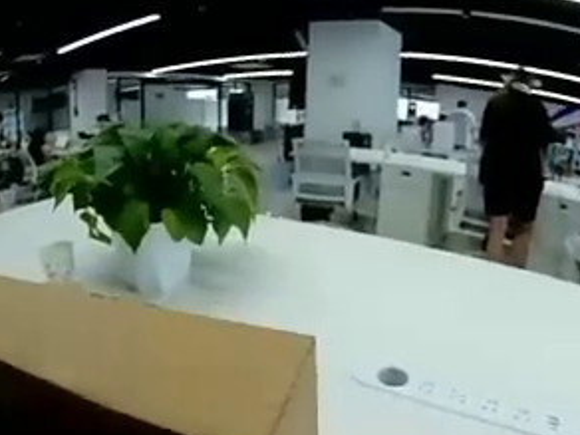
[INFO] the white power strip at (x=475, y=400) depth from viewpoint (inches): 17.0
[INFO] the potted green plant at (x=155, y=191) distance from lens (inches): 24.7
[INFO] depth to the point at (x=144, y=149) (inches): 23.6
[INFO] depth to the point at (x=432, y=342) (inches): 22.2
[INFO] nearer to lens (the point at (x=537, y=201) / the point at (x=209, y=310)): point at (x=209, y=310)
